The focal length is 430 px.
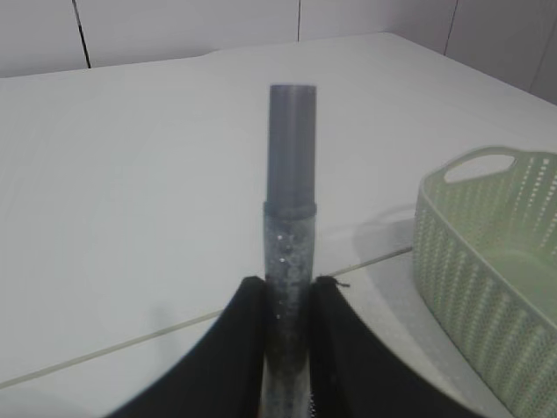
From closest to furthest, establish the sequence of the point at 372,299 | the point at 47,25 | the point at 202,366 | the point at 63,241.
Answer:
1. the point at 202,366
2. the point at 372,299
3. the point at 63,241
4. the point at 47,25

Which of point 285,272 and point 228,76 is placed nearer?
point 285,272

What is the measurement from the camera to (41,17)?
683 mm

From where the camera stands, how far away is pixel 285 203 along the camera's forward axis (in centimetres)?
10.4

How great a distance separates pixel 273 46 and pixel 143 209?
541mm

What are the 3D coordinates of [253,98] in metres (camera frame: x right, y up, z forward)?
(-0.037, 0.164, 0.638)

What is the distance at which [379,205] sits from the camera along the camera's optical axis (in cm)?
43.9

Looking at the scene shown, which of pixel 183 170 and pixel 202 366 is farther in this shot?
pixel 183 170

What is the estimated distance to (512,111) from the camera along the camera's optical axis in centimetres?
62.4

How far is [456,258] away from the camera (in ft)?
0.885

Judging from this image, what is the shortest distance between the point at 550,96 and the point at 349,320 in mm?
1332

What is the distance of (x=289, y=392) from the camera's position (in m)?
0.118

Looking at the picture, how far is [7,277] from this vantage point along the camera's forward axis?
35.2cm

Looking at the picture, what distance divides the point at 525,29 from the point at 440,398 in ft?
4.170

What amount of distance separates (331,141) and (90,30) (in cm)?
47.3

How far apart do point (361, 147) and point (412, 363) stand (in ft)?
0.967

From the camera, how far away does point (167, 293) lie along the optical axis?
1.120ft

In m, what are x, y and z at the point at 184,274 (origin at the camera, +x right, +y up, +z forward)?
(-0.078, -0.054, 0.358)

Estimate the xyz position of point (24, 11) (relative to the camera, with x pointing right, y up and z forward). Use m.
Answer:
(-0.397, 0.308, 0.670)

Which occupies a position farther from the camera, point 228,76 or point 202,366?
point 228,76

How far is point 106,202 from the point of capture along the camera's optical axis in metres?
0.432

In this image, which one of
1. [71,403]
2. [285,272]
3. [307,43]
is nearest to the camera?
[285,272]

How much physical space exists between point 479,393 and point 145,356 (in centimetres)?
21.9
